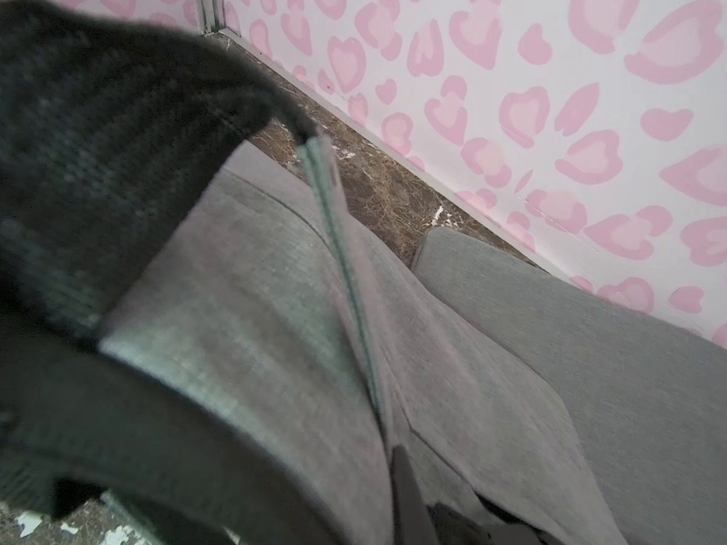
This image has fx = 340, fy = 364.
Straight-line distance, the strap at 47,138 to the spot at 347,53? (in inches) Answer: 21.2 inches
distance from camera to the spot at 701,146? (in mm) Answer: 331 millimeters
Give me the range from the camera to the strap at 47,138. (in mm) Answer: 47 millimeters
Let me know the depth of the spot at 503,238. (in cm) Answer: 47.8 centimeters
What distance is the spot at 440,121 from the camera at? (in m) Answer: 0.475 meters
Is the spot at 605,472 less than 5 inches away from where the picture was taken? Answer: No
